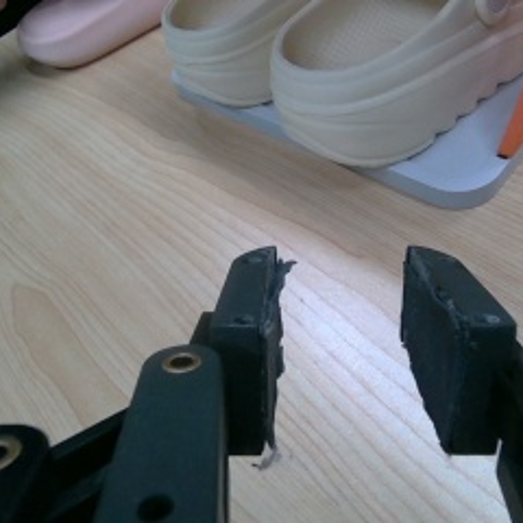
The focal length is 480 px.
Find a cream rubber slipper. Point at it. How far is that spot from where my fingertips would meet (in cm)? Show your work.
Where the fingertips would meet: at (341, 288), depth ≈ 11.2 cm
Cream rubber slipper: at (386, 66), depth ≈ 19.8 cm
Ahead = object depth - fingertip depth = 19.8 - 11.2 = 8.6 cm
Right of the fingertips ≈ 2.6 cm
Down from the fingertips ≈ -8.8 cm
Total distance = √(ahead² + right² + down²) = √(8.6² + 2.6² + (-8.8)²) = 12.6 cm
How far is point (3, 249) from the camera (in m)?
0.285
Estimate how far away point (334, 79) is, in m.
0.201
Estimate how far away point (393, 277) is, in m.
0.212
